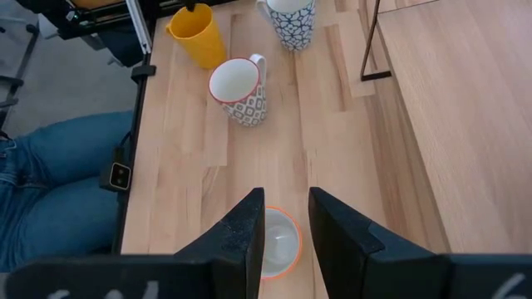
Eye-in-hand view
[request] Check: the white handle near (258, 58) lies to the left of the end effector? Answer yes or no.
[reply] yes
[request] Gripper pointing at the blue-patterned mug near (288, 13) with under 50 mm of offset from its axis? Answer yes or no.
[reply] no
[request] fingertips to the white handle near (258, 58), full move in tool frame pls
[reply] 19 mm to the left, 43 mm up, 370 mm forward
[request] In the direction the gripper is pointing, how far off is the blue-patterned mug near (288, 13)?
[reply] approx. 403 mm
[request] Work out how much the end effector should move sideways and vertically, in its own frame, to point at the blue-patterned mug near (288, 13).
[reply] 32 mm to the right, 113 mm up
